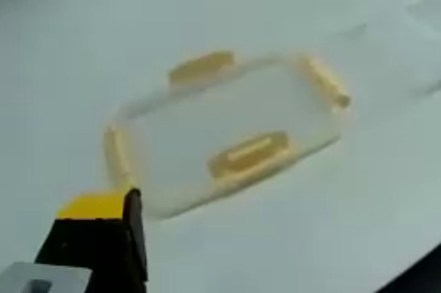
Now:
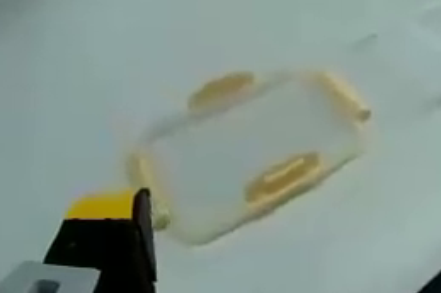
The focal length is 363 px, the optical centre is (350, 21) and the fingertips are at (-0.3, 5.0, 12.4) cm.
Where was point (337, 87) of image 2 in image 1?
[319, 72]
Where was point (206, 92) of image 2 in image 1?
[183, 71]
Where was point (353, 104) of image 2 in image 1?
[332, 89]
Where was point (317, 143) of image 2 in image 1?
[292, 126]
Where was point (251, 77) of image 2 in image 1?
[230, 58]
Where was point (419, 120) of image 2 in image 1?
[405, 107]
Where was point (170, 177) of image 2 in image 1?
[144, 152]
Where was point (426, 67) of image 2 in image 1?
[416, 56]
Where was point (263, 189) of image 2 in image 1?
[228, 166]
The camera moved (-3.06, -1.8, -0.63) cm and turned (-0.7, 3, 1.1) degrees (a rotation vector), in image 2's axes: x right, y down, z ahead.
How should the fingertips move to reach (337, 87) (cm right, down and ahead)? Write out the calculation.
In image 1: (319, 72)
Lens distortion: small
Without the rotation = (319, 72) rotated by (0.7, -3, -1.1) degrees = (301, 69)
Shift in x = 301 − 337 = -36 px
Pixels from centre = 301 − 350 = -49 px
Depth = (focal length × move right − pixels from centre × move ahead) ÷ shift = (363 × (-3.06) − (-49) × (-0.63)) ÷ (-36) = (-1110.78 − 30.87) ÷ (-36) = -1141.65 ÷ (-36) = 31.7 cm
Right of the camera = (x − centre x) × depth ÷ focal length = (337 − 350) × 31.7 ÷ 363 = -1.1 cm
Down from the camera = (y − centre y) × depth ÷ focal length = (87 − 21) × 31.7 ÷ 363 = 5.8 cm
Offset = (right, down, depth) − fingertips = (-1.1, 5.8, 31.7) − (-0.3, 5.0, 12.4) = (-0.8, 0.8, 19.3) cm
Would the fingertips close on that exact spot? no
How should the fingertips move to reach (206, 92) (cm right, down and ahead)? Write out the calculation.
In image 1: (183, 71)
Lens distortion: too large to triangulate
Estimated depth ≈ 27.3 cm
Right of the camera ≈ -11.6 cm
Down from the camera ≈ 5.7 cm
Offset = (right, down, depth) − fingertips = (-11.6, 5.7, 27.3) − (-0.3, 5.0, 12.4) = (-11.3, 0.7, 14.9) cm
Would the fingertips close on that exact spot? no
